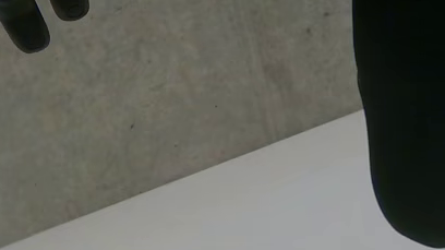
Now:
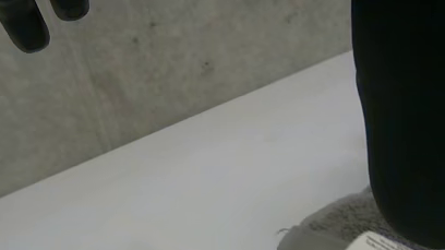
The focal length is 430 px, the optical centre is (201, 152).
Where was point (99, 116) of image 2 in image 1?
[268, 106]
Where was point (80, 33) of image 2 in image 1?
[257, 23]
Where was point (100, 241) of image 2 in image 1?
[297, 233]
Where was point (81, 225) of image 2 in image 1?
[270, 214]
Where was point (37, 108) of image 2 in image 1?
[212, 97]
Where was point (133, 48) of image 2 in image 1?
[306, 39]
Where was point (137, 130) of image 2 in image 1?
[303, 122]
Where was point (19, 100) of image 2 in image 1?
[197, 89]
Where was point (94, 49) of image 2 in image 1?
[268, 40]
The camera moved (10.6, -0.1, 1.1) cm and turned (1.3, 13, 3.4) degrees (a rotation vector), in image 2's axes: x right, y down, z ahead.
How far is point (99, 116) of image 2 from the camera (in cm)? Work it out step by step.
Same point in image 1: (268, 106)
Lens distortion: small
Without the rotation = (268, 106) rotated by (-1.3, -13, -3.4) degrees = (167, 115)
Disparity in x = 167 - 99 = 68 px
Pixels from centre = 167 - 201 = -34 px
Depth = (focal length · move right - pixels from centre · move ahead) / disparity = (430 · 10.6 - (-34) · 1.1) / 68 = (4558 - (-37.4)) / 68 = 4595.4 / 68 = 67.6 cm
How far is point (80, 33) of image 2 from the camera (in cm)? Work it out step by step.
Same point in image 1: (257, 23)
Lens distortion: small
Without the rotation = (257, 23) rotated by (-1.3, -13, -3.4) degrees = (152, 34)
Disparity in x = 152 - 80 = 72 px
Pixels from centre = 152 - 201 = -49 px
Depth = (focal length · move right - pixels from centre · move ahead) / disparity = (430 · 10.6 - (-49) · 1.1) / 72 = (4558 - (-53.9)) / 72 = 4611.9 / 72 = 64.1 cm
